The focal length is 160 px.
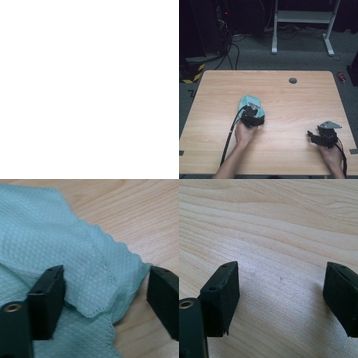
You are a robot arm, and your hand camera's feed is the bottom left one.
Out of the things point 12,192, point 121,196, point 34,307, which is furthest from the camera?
point 121,196

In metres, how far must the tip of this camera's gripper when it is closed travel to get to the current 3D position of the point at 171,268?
0.052

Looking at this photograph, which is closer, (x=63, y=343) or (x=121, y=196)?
(x=63, y=343)

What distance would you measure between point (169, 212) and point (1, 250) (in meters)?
0.138

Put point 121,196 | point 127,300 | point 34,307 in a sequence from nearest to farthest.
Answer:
1. point 34,307
2. point 127,300
3. point 121,196

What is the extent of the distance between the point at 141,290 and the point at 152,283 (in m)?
0.013

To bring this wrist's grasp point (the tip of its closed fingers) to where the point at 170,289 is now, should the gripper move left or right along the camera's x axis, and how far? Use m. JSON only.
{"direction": "right", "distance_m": 0.026}

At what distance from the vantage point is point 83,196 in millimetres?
154

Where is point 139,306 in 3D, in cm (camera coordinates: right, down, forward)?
(3.2, 2.5, 10.5)

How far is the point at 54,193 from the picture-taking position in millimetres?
144

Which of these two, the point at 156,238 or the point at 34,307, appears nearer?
the point at 34,307

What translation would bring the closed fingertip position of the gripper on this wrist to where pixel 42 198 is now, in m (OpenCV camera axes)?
(-0.047, -0.064, 0.015)

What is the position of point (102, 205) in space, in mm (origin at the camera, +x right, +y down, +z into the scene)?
(12, -58, 148)

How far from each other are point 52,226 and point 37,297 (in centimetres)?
5.9

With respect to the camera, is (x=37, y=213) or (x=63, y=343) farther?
(x=37, y=213)

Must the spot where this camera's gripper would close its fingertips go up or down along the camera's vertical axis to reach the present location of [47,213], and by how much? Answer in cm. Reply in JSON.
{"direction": "up", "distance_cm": 4.8}

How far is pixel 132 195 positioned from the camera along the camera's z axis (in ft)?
0.503

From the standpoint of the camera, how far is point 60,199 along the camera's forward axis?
13.9 cm

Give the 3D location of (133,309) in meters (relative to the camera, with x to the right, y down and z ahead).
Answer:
(0.028, 0.026, 0.102)

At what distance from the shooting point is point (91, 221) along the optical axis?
14.1cm

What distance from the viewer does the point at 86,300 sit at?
9.0 centimetres

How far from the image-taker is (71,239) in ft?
0.336

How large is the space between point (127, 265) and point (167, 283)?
32 mm

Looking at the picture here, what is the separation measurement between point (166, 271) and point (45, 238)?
74 millimetres

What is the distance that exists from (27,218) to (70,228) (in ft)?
0.095

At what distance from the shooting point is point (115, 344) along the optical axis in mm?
92

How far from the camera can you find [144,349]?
0.316ft
